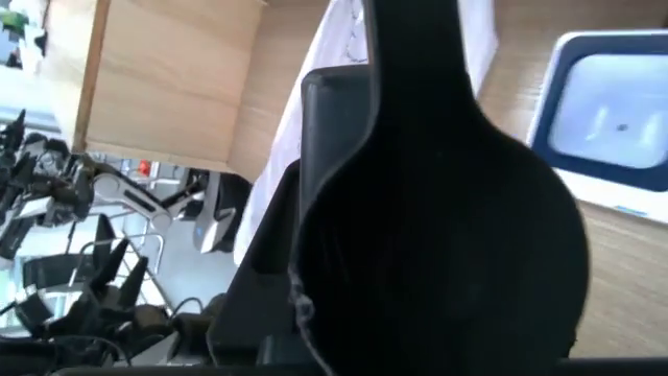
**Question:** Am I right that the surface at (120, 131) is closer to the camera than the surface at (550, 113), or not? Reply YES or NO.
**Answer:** NO

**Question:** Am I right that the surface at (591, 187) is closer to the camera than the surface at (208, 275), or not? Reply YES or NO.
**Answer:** YES

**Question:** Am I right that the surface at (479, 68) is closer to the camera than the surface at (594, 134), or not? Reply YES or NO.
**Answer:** NO

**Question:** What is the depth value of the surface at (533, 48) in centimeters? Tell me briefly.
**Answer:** 30.7 centimetres.

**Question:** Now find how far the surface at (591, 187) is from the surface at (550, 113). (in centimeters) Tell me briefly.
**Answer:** They're about 7.0 centimetres apart.

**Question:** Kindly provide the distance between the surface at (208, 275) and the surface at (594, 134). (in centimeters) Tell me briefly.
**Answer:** Just about 208.4 centimetres.

